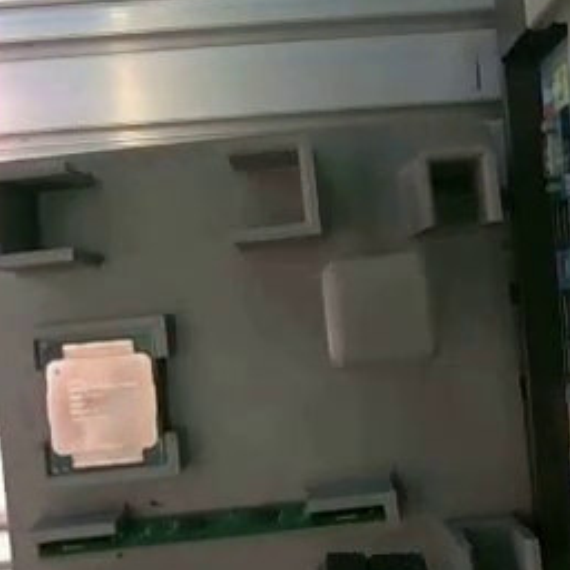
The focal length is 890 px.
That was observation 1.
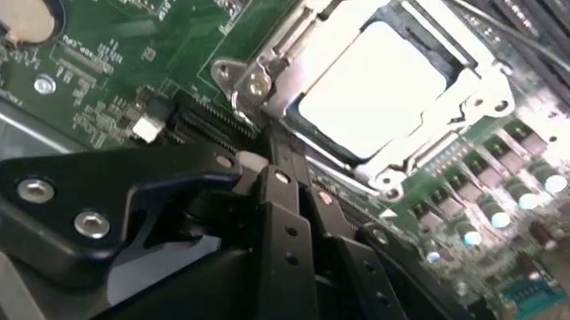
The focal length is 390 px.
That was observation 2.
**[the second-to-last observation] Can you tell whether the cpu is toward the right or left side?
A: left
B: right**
A

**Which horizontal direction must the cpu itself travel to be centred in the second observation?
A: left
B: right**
A

